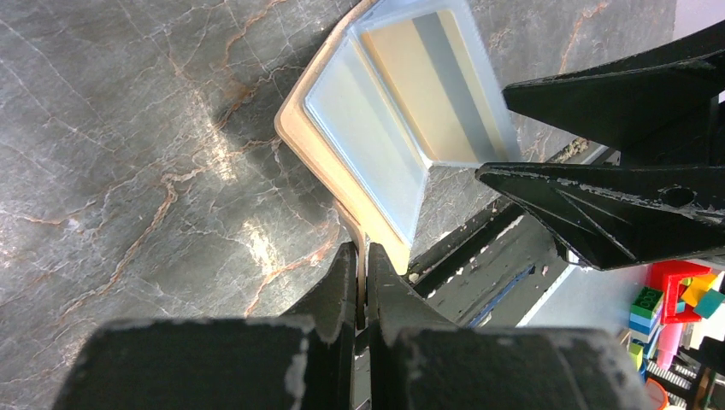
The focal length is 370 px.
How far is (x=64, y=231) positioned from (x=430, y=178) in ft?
0.62

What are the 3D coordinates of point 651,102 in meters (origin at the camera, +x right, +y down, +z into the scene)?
(0.134, -0.049, 0.174)

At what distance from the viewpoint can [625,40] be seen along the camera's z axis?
1.348ft

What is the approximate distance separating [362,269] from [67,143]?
0.356 feet

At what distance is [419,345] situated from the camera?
0.03m

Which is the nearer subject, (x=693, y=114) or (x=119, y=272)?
(x=119, y=272)

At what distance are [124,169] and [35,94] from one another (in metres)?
0.03

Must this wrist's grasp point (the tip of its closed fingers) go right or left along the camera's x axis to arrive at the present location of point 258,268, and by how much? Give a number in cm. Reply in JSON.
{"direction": "left", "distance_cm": 5.1}

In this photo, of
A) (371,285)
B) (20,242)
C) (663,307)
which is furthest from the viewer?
(663,307)

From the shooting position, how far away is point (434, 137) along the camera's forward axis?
0.668 feet

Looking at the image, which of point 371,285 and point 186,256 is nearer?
point 371,285

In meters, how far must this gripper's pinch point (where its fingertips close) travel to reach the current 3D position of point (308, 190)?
0.06

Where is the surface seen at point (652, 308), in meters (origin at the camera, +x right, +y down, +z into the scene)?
(0.504, 0.181, 0.651)

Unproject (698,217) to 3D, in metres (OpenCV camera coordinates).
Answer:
(0.117, 0.004, 0.130)

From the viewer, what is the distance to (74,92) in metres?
0.12

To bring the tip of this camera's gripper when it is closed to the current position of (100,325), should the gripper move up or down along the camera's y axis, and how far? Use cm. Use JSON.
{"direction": "down", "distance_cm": 2.8}

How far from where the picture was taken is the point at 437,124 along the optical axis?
196mm

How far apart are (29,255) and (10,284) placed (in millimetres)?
10

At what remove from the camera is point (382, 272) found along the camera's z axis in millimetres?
111

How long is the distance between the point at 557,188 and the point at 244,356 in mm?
167

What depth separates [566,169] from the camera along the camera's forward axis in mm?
160

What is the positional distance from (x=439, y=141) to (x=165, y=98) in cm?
13.3

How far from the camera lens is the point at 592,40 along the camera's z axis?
0.36 meters

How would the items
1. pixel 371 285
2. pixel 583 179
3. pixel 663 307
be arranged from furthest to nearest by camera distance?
pixel 663 307
pixel 583 179
pixel 371 285

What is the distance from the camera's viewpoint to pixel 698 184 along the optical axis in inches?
5.11

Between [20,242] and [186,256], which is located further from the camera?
[186,256]

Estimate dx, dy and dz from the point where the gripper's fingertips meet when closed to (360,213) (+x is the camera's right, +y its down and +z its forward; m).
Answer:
(-0.002, -0.016, 0.012)
